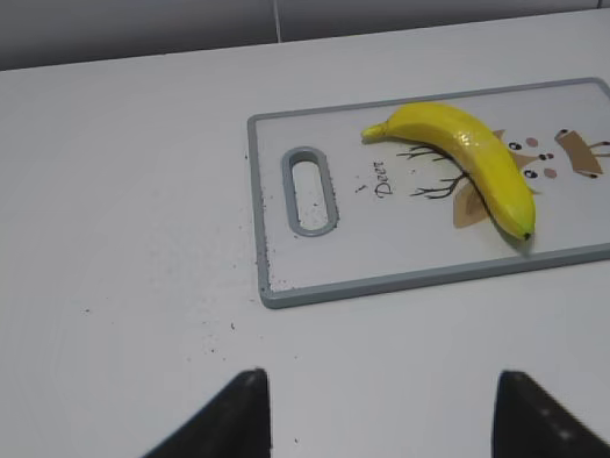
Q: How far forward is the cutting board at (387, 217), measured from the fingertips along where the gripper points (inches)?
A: 13.6 inches from the fingertips.
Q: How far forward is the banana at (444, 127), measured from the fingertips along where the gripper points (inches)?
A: 15.7 inches from the fingertips.
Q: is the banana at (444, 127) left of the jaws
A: No
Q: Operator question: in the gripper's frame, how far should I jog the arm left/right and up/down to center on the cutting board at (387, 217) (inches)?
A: The gripper should go 0.3 inches right and 2.2 inches down.
